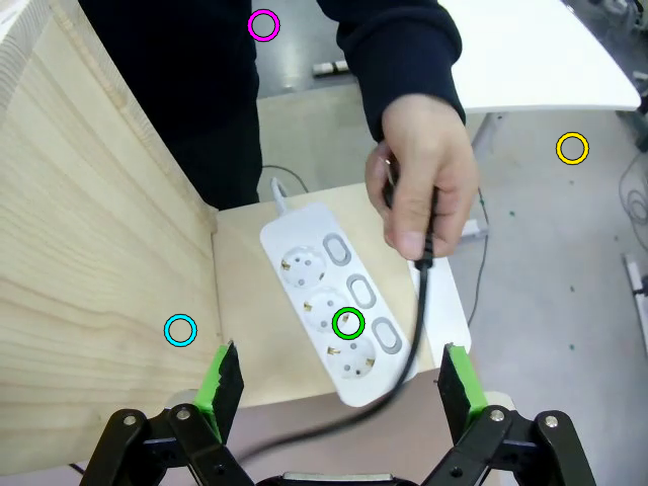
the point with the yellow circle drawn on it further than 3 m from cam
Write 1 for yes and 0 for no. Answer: 0
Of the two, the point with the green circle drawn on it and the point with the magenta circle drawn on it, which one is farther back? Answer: the point with the magenta circle drawn on it
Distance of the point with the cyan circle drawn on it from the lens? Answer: 0.230 m
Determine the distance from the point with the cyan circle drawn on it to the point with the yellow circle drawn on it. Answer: 2.007 m
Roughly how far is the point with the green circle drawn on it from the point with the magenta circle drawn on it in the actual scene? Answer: 2.167 m
